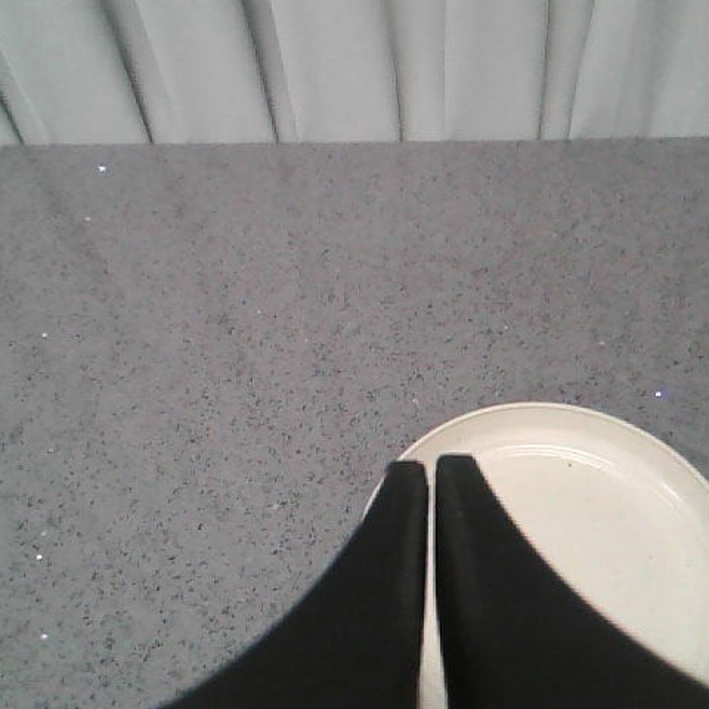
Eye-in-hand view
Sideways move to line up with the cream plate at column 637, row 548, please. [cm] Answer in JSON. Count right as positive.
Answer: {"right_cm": 11.2}
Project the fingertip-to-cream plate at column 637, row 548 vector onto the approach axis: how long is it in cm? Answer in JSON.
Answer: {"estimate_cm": 21.0}
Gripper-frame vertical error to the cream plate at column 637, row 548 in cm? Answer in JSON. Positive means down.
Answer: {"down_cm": 17.9}
